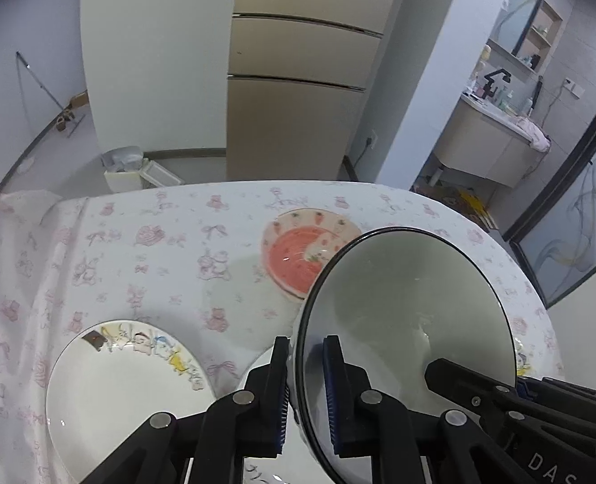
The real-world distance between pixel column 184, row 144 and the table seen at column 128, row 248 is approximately 58 inches.
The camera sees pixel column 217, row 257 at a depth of 14 inches.
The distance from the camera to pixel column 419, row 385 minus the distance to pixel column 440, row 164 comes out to -65 inches.
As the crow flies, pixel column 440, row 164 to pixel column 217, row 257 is 76 inches.
